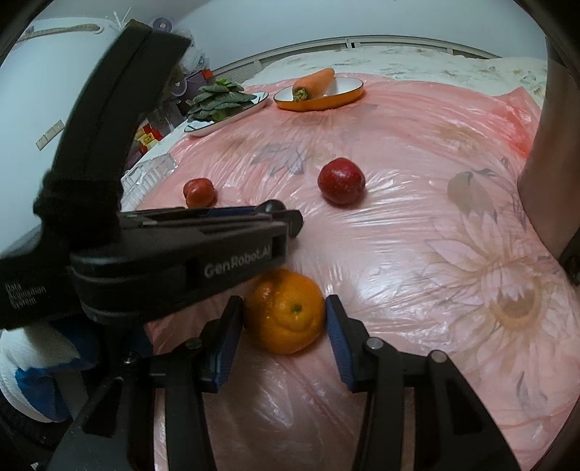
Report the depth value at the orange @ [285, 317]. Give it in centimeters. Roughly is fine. ~10 cm
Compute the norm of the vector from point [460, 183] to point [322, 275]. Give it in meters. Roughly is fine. ~0.14 m
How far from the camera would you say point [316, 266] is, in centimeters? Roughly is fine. ~13 cm
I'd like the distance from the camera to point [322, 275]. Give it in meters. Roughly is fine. ~0.13 m
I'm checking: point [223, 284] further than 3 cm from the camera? Yep
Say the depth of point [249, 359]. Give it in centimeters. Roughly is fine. ~11 cm
